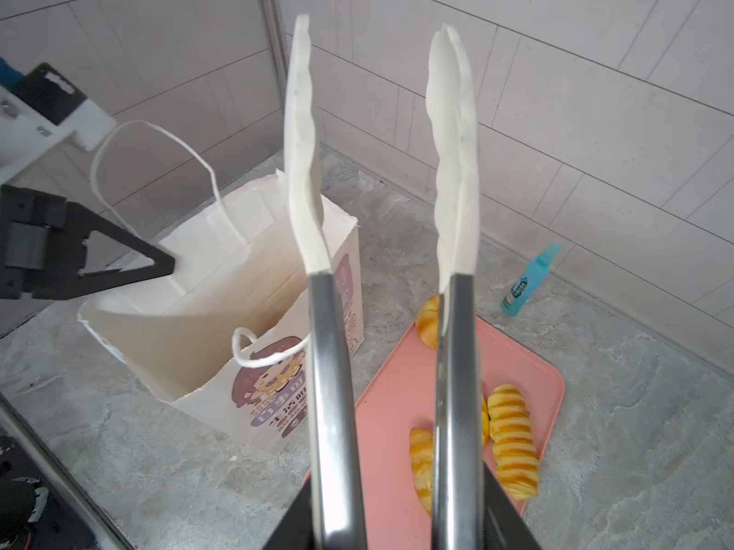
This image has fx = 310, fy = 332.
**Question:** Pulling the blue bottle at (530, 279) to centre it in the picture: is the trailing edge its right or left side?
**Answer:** right

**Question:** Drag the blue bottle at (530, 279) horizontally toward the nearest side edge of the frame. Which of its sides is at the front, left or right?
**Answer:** right

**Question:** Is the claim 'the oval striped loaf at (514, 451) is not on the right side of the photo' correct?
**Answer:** no

